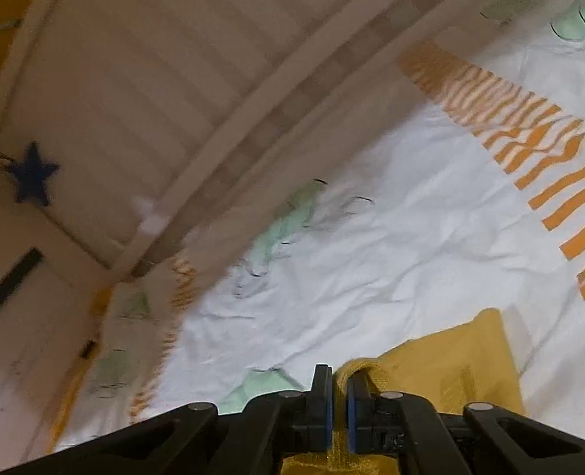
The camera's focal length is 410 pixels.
Which is nearer to us in this shot, the blue star at (34, 174) or the bedsheet at (417, 251)?
A: the blue star
B: the bedsheet

B: the bedsheet

Camera-to-point at (417, 27) range?
A: 78.7 cm
B: 38.9 cm
C: 19.3 cm

A: 78.7 cm

What's the camera's distance to the point at (240, 254)?
A: 90.6 cm
B: 44.2 cm

A: 90.6 cm

From the camera's point of view, is the point at (325, 334) or the point at (478, 231) farther away?
A: the point at (478, 231)
B: the point at (325, 334)

B: the point at (325, 334)

From the camera's viewpoint, is the point at (362, 42) closer in than the point at (562, 110)?
A: No
B: Yes

A: No

depth of the point at (8, 206)
A: 228.2 cm
B: 121.2 cm
C: 64.3 cm
D: 34.2 cm

B: 121.2 cm

